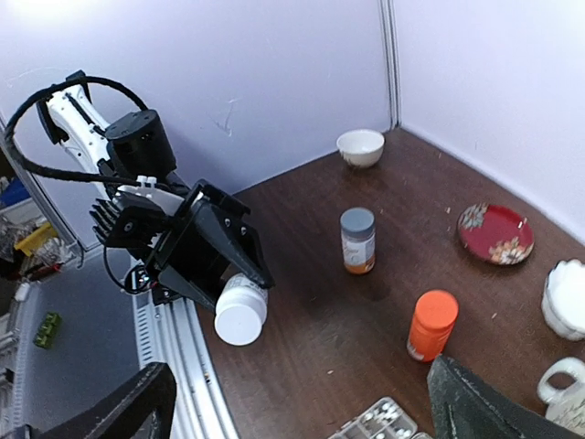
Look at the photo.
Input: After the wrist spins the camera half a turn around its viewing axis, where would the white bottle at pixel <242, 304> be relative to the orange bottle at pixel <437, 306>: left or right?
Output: right
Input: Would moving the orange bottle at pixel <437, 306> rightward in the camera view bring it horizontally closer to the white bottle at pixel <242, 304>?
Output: no
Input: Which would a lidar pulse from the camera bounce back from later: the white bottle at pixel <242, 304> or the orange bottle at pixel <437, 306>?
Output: the orange bottle
